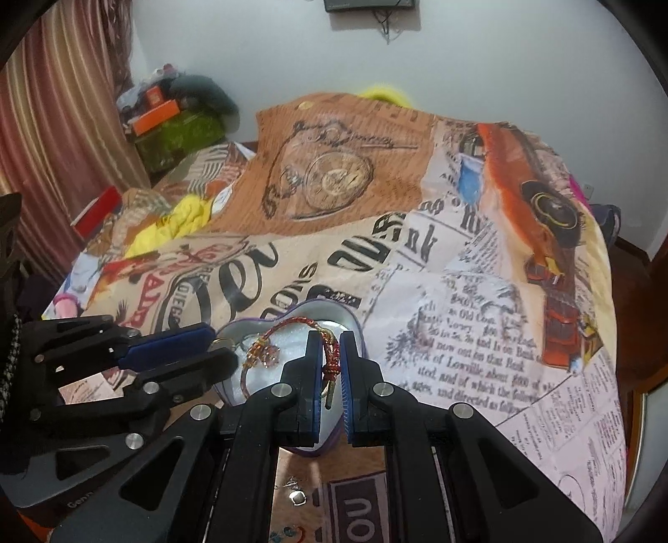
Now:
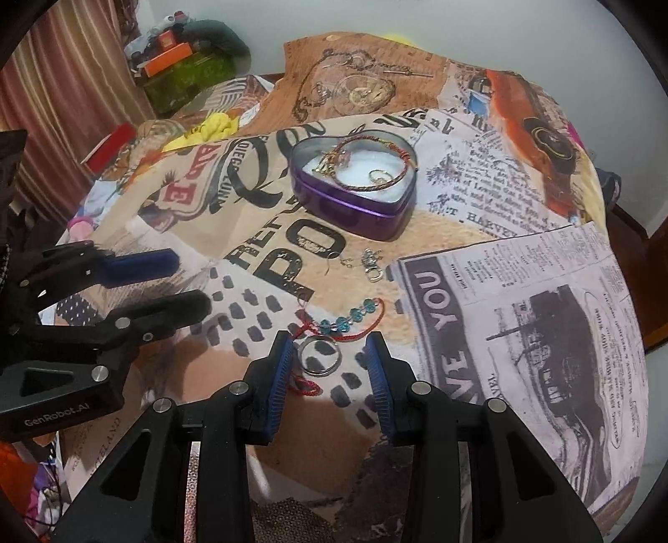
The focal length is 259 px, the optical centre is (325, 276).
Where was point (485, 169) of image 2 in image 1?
[468, 324]
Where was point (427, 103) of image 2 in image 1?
[409, 192]
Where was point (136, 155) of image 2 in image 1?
[118, 229]
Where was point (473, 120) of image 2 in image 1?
[463, 218]
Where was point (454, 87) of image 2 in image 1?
[441, 160]
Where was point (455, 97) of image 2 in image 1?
[443, 177]
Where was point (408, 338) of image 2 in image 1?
out of view
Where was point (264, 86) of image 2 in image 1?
[245, 155]
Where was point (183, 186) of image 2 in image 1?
hidden
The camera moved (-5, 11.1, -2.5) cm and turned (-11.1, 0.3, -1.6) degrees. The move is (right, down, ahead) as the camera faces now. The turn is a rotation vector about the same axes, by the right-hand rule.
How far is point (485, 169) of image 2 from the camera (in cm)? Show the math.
In image 1: (468, 324)
Lens distortion: too large to triangulate
Depth by eye ~ 20.3 cm
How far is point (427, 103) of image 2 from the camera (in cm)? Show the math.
In image 1: (409, 192)
Lens distortion: too large to triangulate
Depth by eye ~ 33.0 cm
